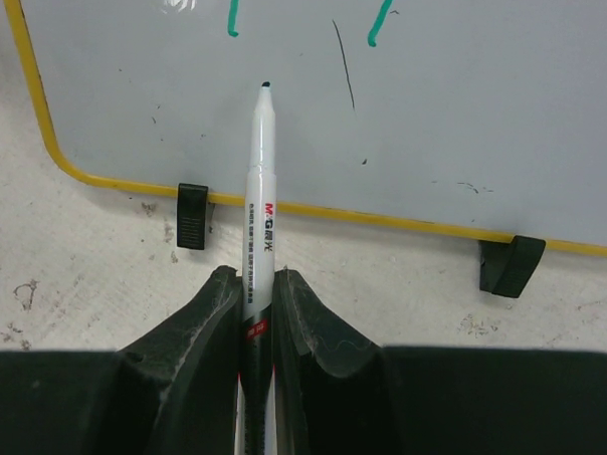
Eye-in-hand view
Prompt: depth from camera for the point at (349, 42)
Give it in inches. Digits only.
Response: 6.1

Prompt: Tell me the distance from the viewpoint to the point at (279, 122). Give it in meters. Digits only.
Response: 0.177

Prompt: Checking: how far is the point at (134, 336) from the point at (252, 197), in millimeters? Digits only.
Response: 113

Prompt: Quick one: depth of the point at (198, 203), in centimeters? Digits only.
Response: 19.1

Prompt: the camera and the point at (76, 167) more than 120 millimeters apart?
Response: yes

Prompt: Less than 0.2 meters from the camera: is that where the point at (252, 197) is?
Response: yes

